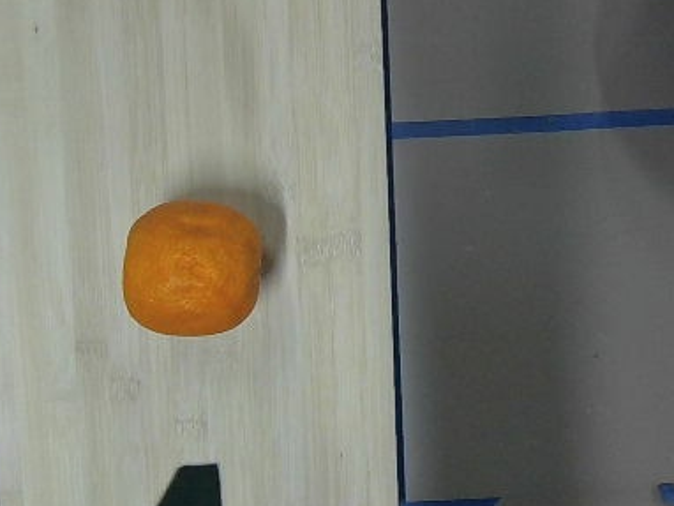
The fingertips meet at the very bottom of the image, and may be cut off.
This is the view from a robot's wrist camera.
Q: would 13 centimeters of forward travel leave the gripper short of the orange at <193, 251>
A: Yes.
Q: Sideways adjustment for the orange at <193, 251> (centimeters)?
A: left: 12.2
